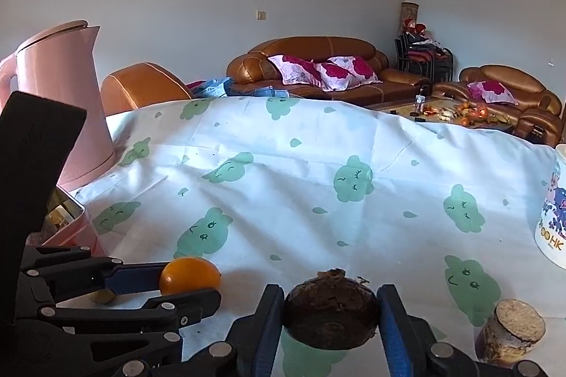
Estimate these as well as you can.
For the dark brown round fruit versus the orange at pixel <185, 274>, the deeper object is the orange.
